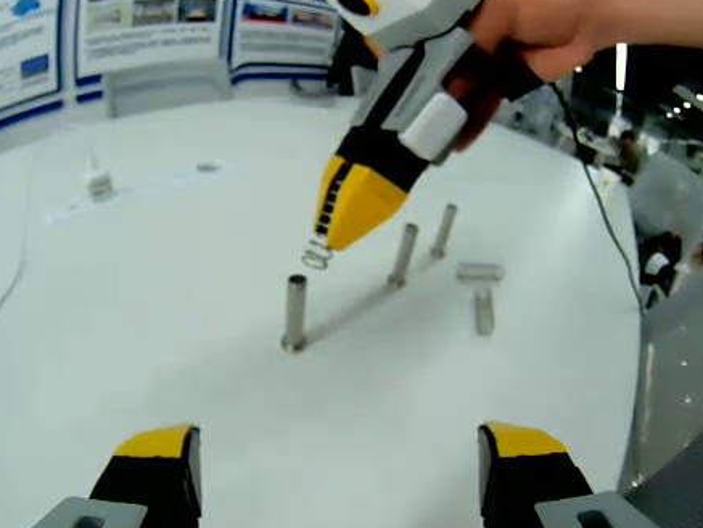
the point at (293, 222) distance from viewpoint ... 0.368m.
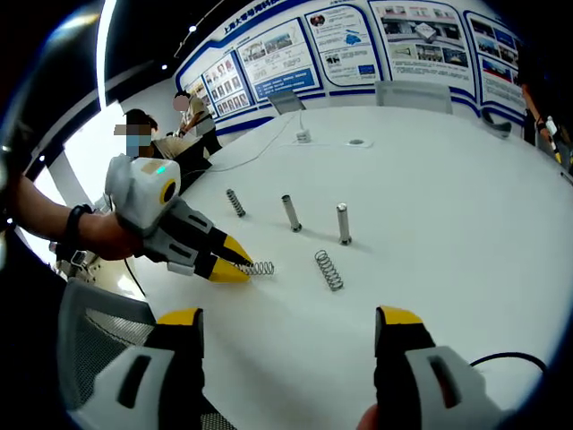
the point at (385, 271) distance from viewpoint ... 0.187m.
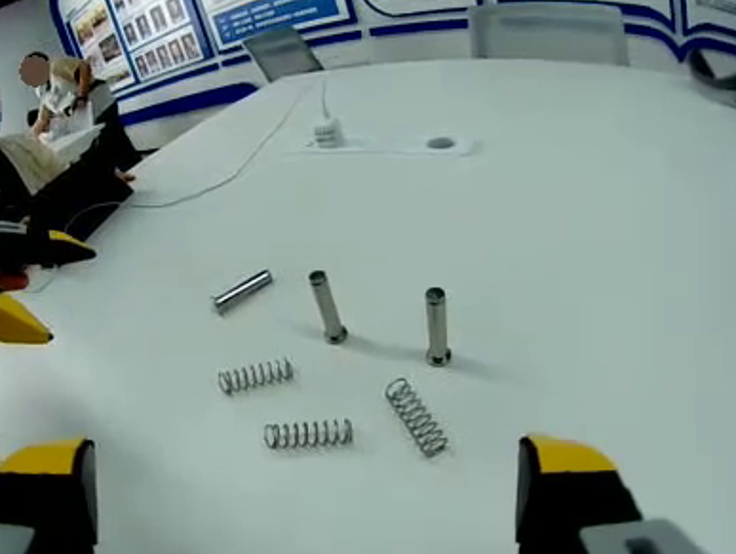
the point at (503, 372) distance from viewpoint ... 0.239m.
